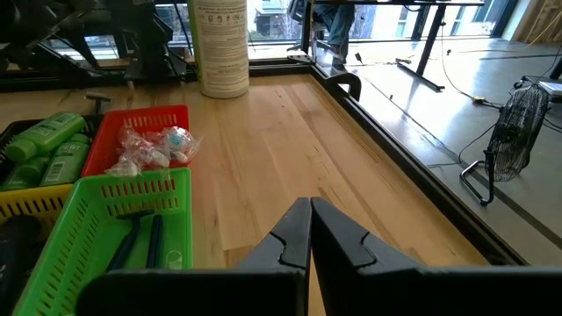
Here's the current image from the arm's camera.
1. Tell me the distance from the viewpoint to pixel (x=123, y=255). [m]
0.277 m
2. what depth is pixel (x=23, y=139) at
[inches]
12.1 in
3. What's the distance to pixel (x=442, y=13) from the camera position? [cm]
274.2 cm
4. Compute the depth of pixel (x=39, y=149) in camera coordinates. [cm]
31.4 cm
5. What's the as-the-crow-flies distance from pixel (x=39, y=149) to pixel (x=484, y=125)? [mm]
2807 mm
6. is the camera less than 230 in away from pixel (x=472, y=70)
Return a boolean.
true
